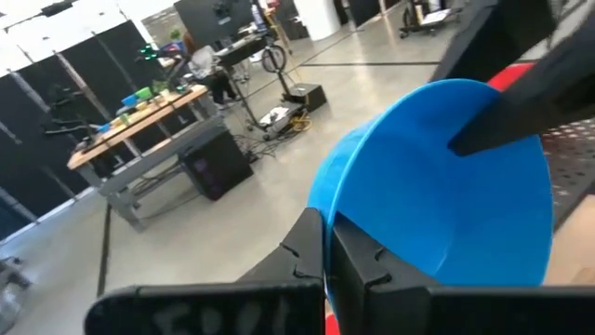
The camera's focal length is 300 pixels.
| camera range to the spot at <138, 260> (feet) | 8.0 |
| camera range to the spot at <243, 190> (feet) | 8.7 |
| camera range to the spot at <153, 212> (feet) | 9.9 |
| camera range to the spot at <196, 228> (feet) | 8.1 |
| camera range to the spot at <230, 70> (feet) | 10.4 |
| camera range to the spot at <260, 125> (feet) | 10.8 |
